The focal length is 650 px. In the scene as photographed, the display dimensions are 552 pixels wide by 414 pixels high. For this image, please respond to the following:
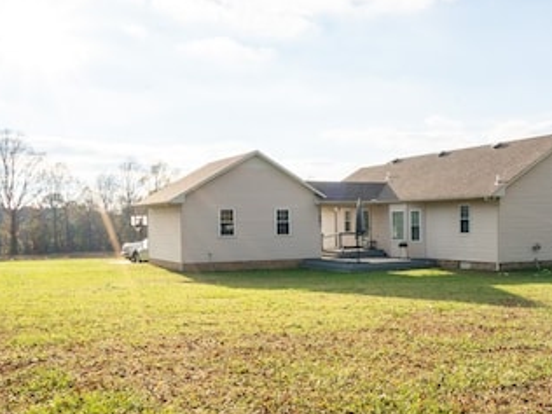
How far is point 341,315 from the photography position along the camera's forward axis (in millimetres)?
13214

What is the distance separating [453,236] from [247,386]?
58.4ft

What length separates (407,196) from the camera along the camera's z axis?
86.6 feet

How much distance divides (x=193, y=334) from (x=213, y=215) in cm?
1440

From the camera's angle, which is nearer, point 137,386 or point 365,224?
point 137,386

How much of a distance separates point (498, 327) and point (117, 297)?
10.3 metres

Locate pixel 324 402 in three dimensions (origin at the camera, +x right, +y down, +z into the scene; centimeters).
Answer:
(54, 217, 714)

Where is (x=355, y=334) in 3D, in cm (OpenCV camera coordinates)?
(138, 220, 1103)

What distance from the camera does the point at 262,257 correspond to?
26480 millimetres

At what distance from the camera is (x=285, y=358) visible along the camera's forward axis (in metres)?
9.38

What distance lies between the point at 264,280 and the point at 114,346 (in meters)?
11.3

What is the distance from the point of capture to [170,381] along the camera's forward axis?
846 centimetres

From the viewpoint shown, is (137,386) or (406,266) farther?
(406,266)

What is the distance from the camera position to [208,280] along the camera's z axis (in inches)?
894

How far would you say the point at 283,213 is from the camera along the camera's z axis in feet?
88.0

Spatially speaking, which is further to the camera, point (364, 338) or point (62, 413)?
point (364, 338)

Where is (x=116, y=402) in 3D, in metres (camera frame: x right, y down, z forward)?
(-1.75, 2.20, 7.62)

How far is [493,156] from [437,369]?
18.7m

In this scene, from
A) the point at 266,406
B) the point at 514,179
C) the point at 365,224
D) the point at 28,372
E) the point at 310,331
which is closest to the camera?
the point at 266,406

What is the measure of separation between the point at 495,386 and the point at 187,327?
6665 millimetres

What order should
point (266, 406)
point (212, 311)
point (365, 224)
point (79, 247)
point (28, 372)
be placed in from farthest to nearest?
1. point (79, 247)
2. point (365, 224)
3. point (212, 311)
4. point (28, 372)
5. point (266, 406)

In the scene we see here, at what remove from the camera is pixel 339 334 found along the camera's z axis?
36.3 feet

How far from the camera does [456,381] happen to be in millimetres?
7745
